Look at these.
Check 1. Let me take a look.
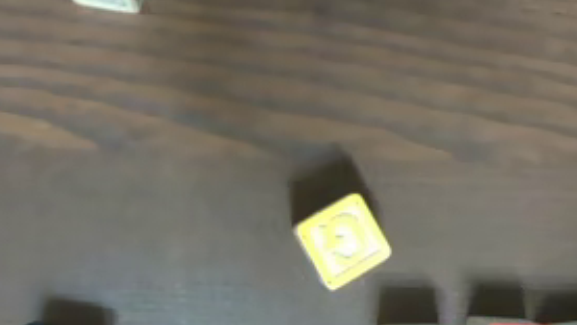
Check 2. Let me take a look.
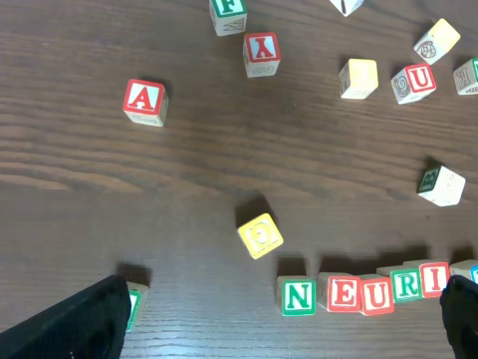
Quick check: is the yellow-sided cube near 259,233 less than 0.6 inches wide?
no
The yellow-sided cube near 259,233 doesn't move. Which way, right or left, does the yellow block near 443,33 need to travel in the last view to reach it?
left
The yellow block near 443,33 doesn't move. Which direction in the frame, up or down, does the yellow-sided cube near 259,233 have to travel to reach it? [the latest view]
up
